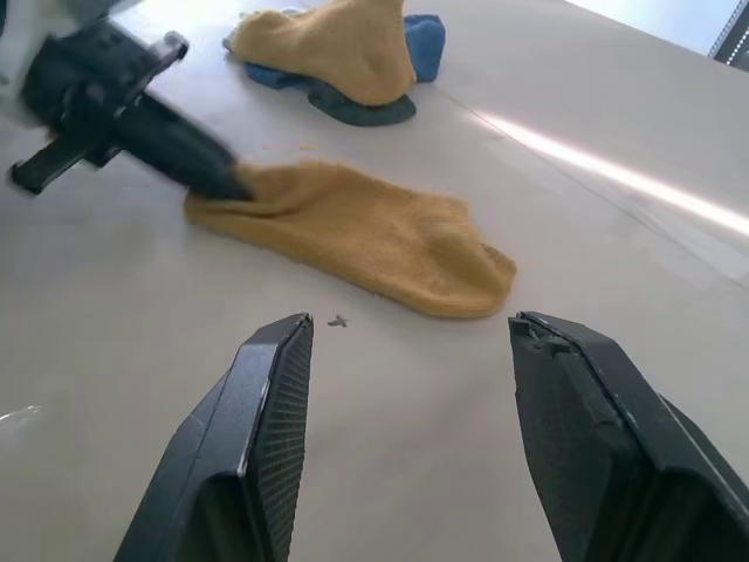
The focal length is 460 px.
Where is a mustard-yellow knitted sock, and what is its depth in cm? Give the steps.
Pixel: (406, 245)
Endpoints: (241, 178), (510, 283)
Size in pixels = √((510 − 241)² + (283 − 178)²) = 289 px
Actual size ≈ 15.0 cm
Distance from the camera = focal length × actual size / size in pixels = 460 × 15.0 / 289 = 23.9 cm
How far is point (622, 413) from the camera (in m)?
0.06
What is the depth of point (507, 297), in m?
0.23
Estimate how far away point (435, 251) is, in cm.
23.5
